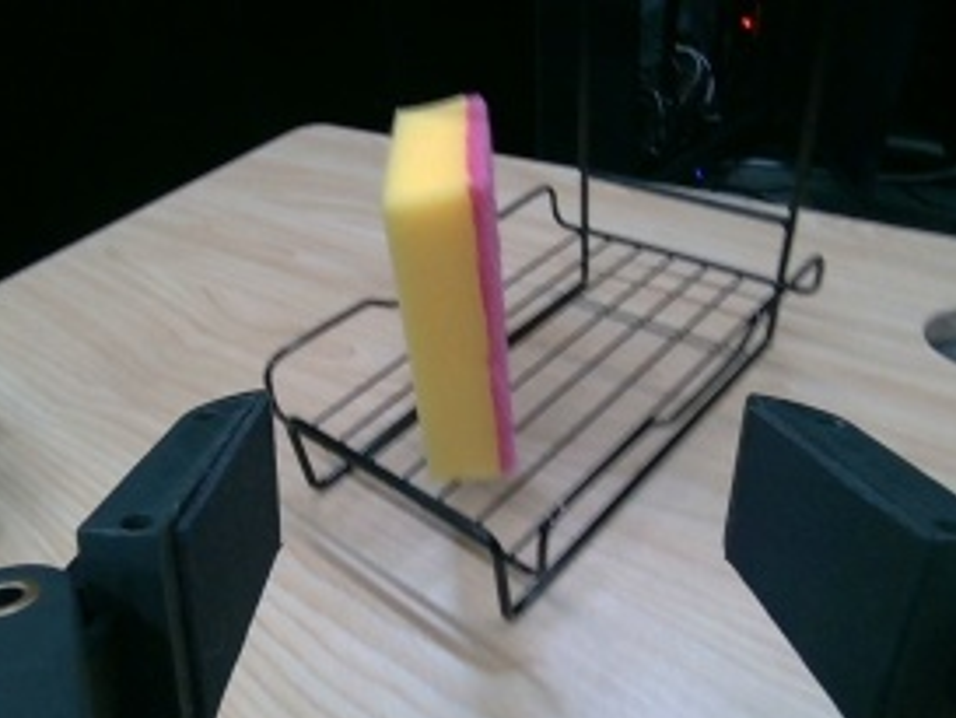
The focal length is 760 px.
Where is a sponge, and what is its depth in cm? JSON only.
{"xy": [435, 183], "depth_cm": 20.2}
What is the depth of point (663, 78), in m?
1.722
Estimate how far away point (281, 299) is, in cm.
46.0
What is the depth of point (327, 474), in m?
0.336
